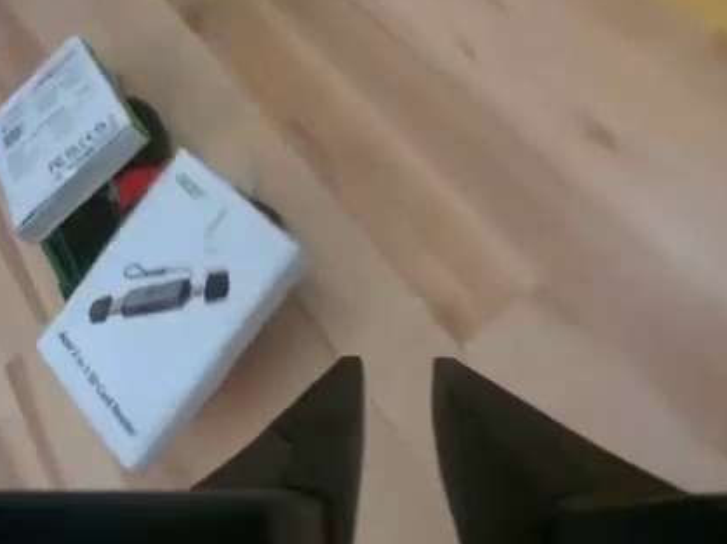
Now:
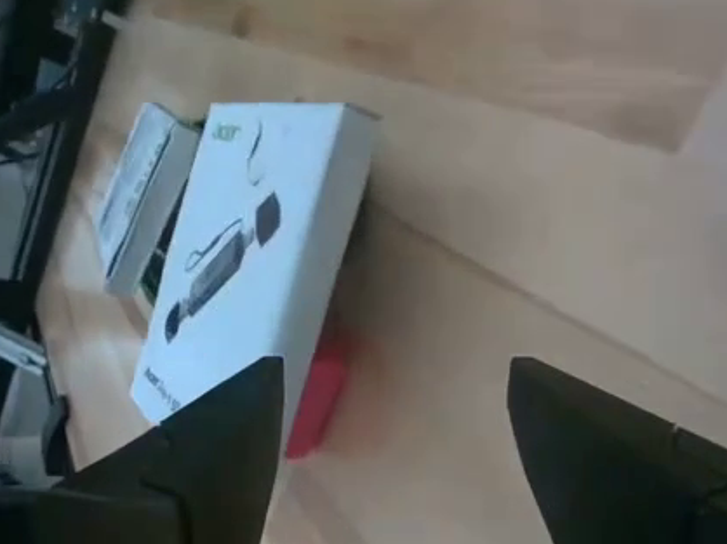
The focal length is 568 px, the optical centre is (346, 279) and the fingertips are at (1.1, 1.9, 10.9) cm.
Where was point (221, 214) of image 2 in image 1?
[170, 252]
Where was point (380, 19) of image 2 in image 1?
[324, 126]
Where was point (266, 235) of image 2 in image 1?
[212, 298]
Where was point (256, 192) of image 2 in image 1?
[210, 258]
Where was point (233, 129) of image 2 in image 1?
[199, 191]
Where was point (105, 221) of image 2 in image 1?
[8, 145]
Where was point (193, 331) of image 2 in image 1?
[122, 328]
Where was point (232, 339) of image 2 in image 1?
[161, 355]
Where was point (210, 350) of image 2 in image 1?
[138, 351]
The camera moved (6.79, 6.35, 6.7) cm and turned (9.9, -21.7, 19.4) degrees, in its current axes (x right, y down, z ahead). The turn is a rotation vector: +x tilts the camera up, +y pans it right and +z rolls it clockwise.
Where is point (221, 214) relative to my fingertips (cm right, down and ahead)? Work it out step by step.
Same point in image 1: (170, 252)
Lens distortion: small
With the camera's turn undone = (170, 252) rotated by (-9.9, 21.7, -19.4) degrees = (404, 372)
Disparity in x = 404 − 221 = 183 px
Pixels from centre = 404 − 346 = 58 px
Depth = (focal length × move right − pixels from centre × move ahead) / disparity = (568 × 6.79 − 58 × 6.7) / 183 = (3856.72 − 388.6) / 183 = 3468.12 / 183 = 19.0 cm
Right of the camera = (x − centre x) × depth / focal length = (221 − 346) × 19.0 / 568 = -4.2 cm
Down from the camera = (y − centre y) × depth / focal length = (214 − 279) × 19.0 / 568 = -2.2 cm
Offset = (right, down, depth) − fingertips = (-4.2, -2.2, 19.0) − (1.1, 1.9, 10.9) = (-5.3, -4.1, 8.1) cm
Between the fingers? no
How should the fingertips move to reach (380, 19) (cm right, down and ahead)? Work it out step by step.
Same point in image 1: (324, 126)
Lens distortion: small
With the camera's turn undone = (324, 126) rotated by (-9.9, 21.7, -19.4) degrees = (505, 202)
Disparity in y = 202 − 19 = 183 px
Pixels from centre = 202 − 279 = -77 px
Depth = (focal length × move down − pixels from centre × move ahead) / disparity = (568 × 6.35 − (-77) × 6.7) / 183 = (3606.8 − (-515.9)) / 183 = 4122.7 / 183 = 22.5 cm
Right of the camera = (x − centre x) × depth / focal length = (380 − 346) × 22.5 / 568 = 1.3 cm
Down from the camera = (y − centre y) × depth / focal length = (19 − 279) × 22.5 / 568 = -10.3 cm
Offset = (right, down, depth) − fingertips = (1.3, -10.3, 22.5) − (1.1, 1.9, 10.9) = (0.2, -12.2, 11.6) cm
Between the fingers? no
